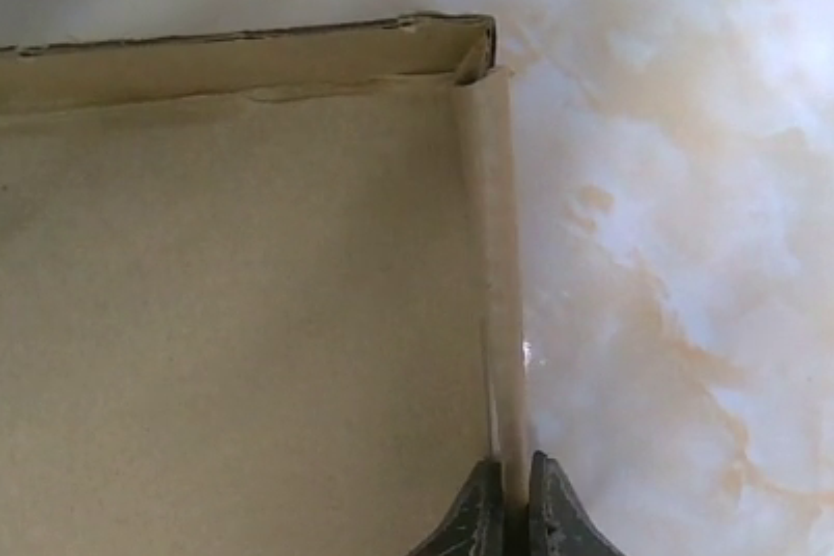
**Question:** How far must the fingertips go to be at the box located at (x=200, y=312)? In cm, please. Just the number.
**Answer:** 6.1

